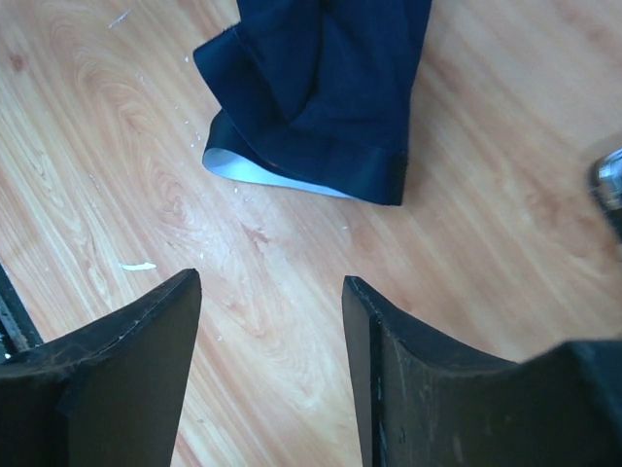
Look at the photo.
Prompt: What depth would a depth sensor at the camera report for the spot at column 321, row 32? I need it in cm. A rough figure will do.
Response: 25

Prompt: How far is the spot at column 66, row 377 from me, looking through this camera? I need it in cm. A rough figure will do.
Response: 6

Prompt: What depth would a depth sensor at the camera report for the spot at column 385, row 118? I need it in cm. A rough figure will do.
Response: 24

